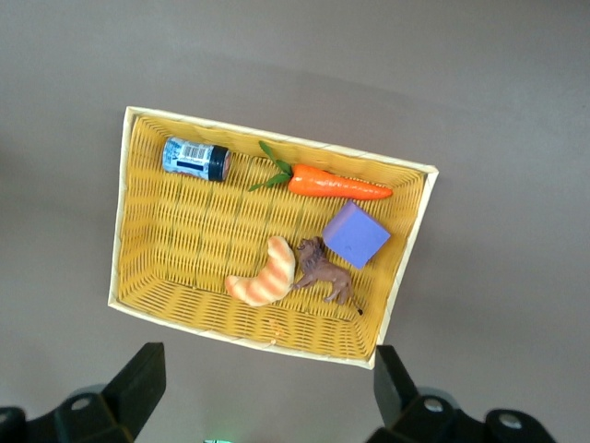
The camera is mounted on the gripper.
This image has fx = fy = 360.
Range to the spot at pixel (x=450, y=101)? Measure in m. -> 0.470 m.
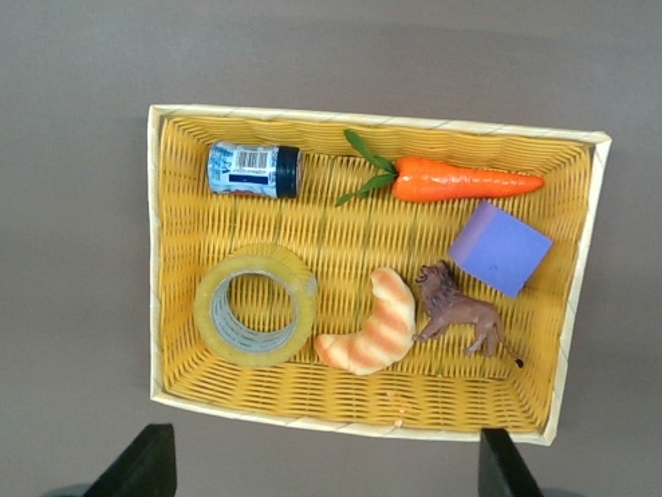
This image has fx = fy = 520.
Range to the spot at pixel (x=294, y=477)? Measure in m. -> 0.572 m.
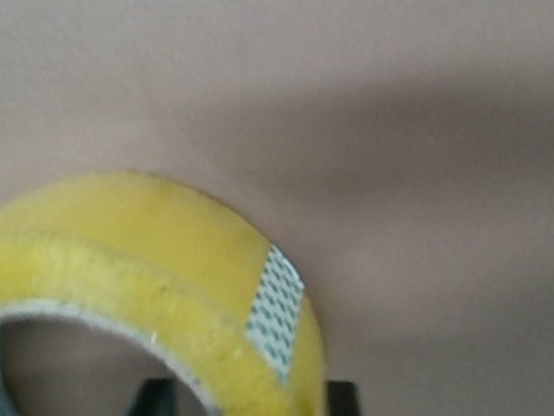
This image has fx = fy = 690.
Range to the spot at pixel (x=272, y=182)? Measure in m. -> 0.175 m.
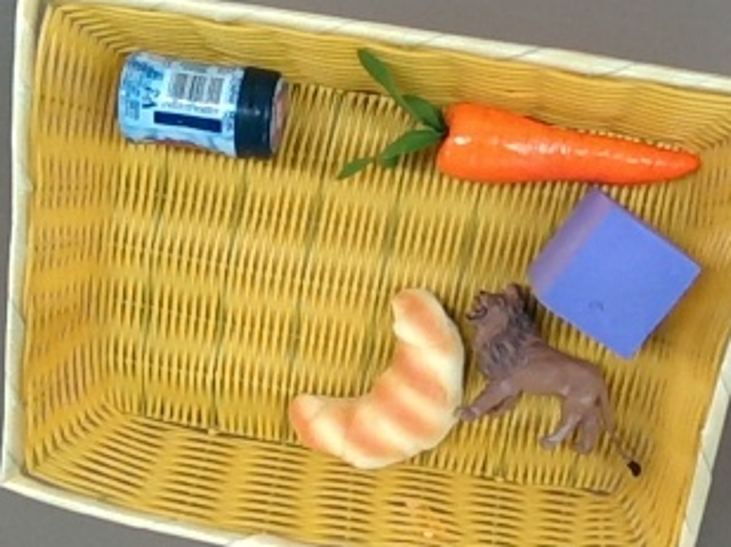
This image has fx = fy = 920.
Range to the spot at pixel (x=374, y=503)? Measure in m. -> 0.536 m.
